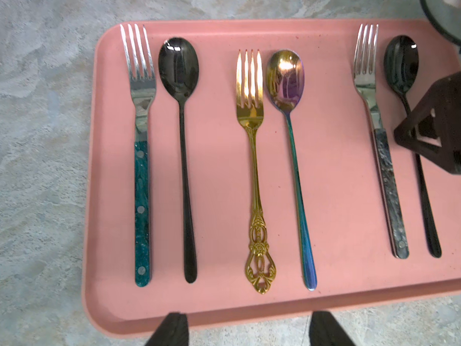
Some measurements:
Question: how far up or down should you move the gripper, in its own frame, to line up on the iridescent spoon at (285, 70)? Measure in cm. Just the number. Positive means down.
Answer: -6.4

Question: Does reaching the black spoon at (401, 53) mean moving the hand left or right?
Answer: right

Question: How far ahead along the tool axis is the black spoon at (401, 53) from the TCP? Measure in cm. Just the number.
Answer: 22.9

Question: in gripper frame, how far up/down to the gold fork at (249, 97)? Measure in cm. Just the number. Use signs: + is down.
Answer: -4.1

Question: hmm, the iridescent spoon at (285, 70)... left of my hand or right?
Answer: right

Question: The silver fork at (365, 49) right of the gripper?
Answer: yes

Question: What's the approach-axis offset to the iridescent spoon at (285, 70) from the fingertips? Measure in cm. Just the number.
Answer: 19.6

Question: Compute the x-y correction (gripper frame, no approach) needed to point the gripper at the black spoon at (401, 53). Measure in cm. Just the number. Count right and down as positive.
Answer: [15.8, -7.7]

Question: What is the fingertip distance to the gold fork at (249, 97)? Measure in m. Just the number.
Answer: 0.200

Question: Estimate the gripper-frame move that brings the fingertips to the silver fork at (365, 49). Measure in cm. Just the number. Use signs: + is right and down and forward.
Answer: [12.9, -7.9, 25.2]

